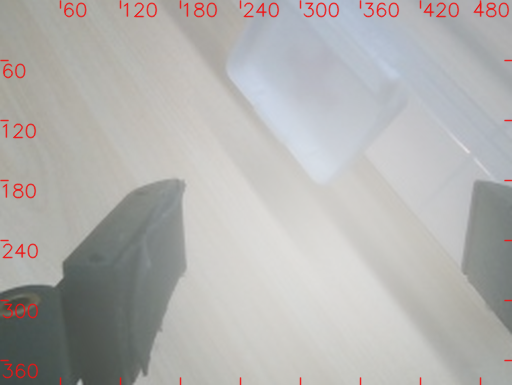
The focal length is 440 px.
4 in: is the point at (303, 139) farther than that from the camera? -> Yes.
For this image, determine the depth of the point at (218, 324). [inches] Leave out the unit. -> 8.3
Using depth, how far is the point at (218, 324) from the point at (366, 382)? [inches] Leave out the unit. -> 2.8
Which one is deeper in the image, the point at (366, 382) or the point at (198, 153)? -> point at (198, 153)
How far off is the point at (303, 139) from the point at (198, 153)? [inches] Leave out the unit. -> 3.1
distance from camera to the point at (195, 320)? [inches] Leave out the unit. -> 8.3
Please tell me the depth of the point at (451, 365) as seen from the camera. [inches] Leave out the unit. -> 7.7
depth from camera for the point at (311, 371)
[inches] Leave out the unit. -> 7.9
